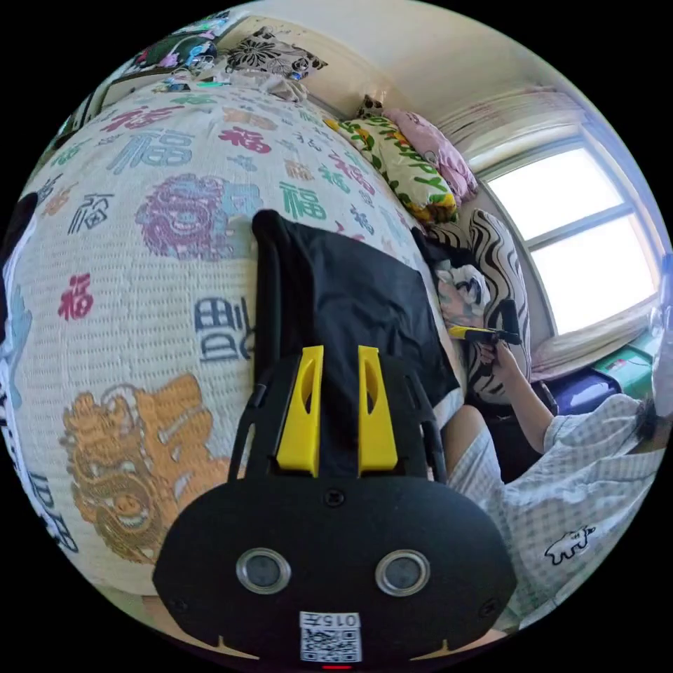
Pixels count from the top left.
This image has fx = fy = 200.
<question>Depth estimate for point 296,380, please.</question>
<answer>9.5 centimeters</answer>
<question>Say the depth of point 466,362.</question>
<answer>70.9 centimeters</answer>
<question>Need the farther of point 256,253 and point 416,348 from the camera.</question>
<answer>Point 416,348</answer>
<question>Judging from the image, how far is point 230,273 from point 466,362?</question>
<answer>83.7 centimeters</answer>
<question>Depth to point 230,273, please.</question>
<answer>18.1 centimeters</answer>
